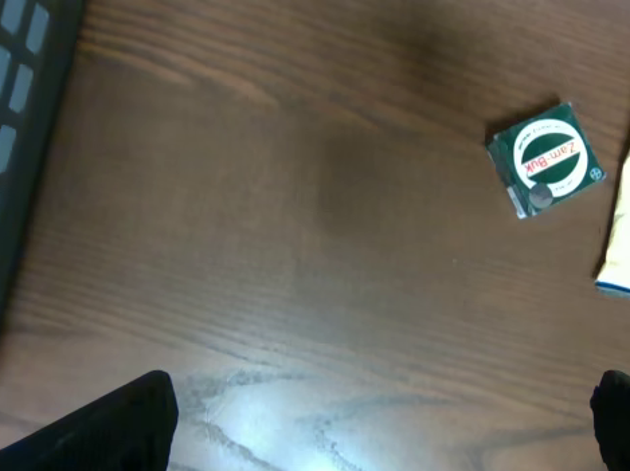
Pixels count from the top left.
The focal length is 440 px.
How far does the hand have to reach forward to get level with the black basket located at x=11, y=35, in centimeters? Approx. 18.2 centimeters.
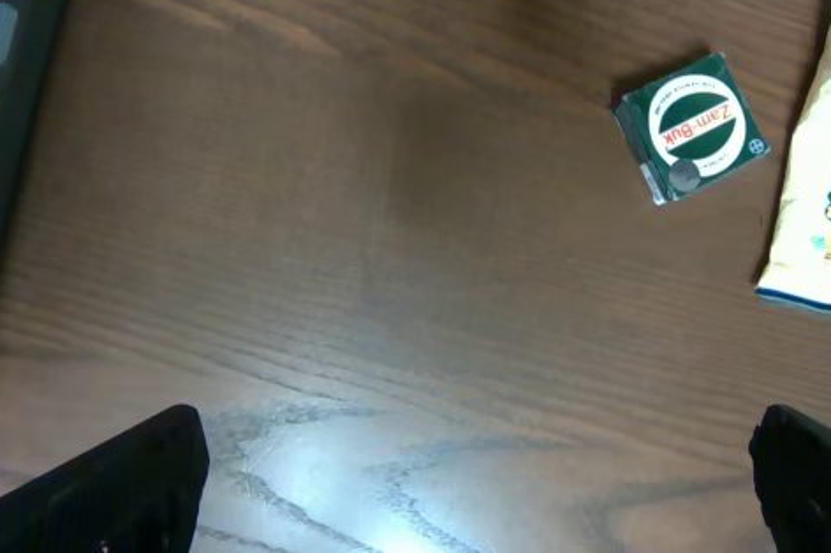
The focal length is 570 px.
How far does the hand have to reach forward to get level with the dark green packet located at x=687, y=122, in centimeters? Approx. 22.8 centimeters.
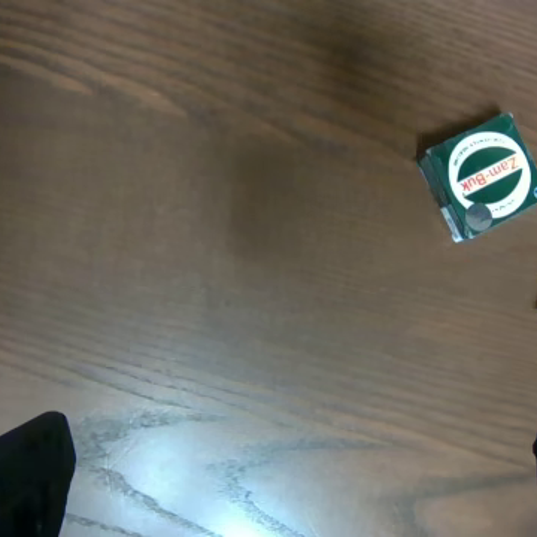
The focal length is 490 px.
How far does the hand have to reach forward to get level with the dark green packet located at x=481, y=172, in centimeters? Approx. 22.8 centimeters.
